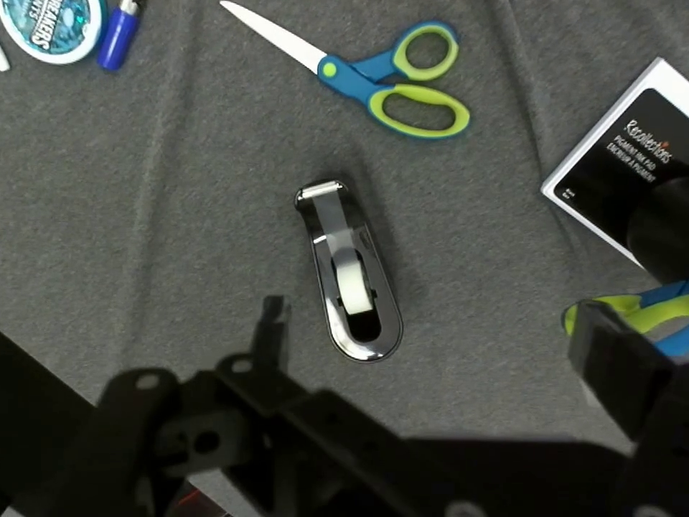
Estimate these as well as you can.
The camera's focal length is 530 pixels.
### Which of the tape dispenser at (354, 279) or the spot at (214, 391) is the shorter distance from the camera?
The spot at (214, 391)

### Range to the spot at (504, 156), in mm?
Approx. 429 mm

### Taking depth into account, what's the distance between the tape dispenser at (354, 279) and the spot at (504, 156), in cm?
Approx. 15.8 cm

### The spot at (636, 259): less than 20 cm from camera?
No

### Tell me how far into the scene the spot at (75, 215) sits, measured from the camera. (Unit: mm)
Approx. 470 mm

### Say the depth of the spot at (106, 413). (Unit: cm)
Approx. 9.6 cm

